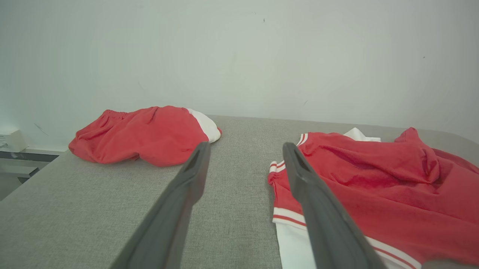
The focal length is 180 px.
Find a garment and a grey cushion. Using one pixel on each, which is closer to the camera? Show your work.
Garment: pixel (155, 133), depth: about 31.7 cm
Grey cushion: pixel (72, 213), depth: about 21.4 cm
Compare the depths: 21.4 < 31.7
Closer: grey cushion
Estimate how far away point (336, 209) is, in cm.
6.6
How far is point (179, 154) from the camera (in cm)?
28.9
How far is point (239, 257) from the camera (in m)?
0.19
